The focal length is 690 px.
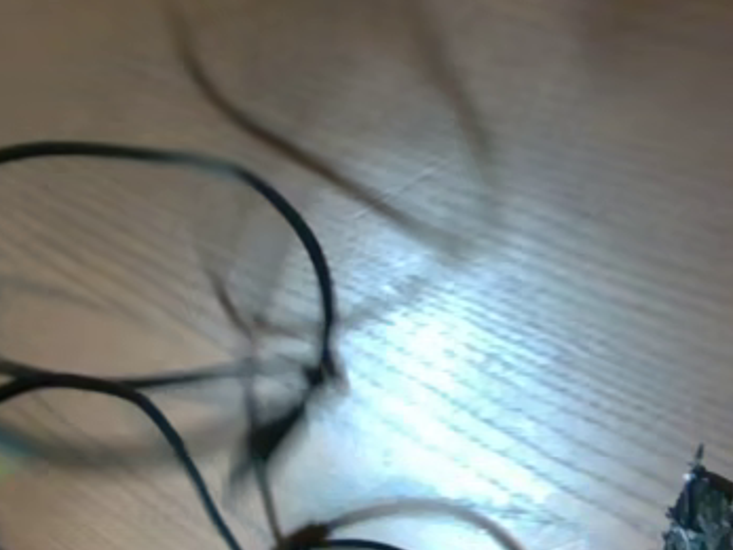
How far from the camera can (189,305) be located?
0.270 metres

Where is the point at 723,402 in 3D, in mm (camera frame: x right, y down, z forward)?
(102, 37, 205)

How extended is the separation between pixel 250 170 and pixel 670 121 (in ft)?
0.435

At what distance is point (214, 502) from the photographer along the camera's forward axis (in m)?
0.295

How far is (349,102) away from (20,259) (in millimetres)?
177

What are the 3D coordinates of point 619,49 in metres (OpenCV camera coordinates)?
(0.067, -0.060, 0.189)

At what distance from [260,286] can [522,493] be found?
0.118 m

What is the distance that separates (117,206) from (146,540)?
0.165 m

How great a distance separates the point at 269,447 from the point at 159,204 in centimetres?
10.6

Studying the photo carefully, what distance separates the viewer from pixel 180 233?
26.1 cm

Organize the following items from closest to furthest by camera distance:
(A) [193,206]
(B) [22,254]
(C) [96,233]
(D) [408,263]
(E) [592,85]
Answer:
(E) [592,85] < (D) [408,263] < (A) [193,206] < (C) [96,233] < (B) [22,254]

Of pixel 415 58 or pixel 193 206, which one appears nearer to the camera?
pixel 415 58

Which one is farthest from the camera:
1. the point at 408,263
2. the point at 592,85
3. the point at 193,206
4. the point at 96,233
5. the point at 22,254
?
the point at 22,254

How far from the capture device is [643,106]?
191 mm

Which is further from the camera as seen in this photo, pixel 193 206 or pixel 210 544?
pixel 210 544

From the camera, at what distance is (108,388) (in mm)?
300

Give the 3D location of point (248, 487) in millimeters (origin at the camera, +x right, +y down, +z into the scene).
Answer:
(-51, 90, 286)

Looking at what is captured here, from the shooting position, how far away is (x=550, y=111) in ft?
0.654

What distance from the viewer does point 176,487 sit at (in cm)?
30.2

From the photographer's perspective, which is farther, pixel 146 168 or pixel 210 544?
pixel 210 544

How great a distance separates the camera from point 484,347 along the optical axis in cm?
22.7

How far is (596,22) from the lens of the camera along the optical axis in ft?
0.620

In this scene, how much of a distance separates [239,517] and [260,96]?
177mm
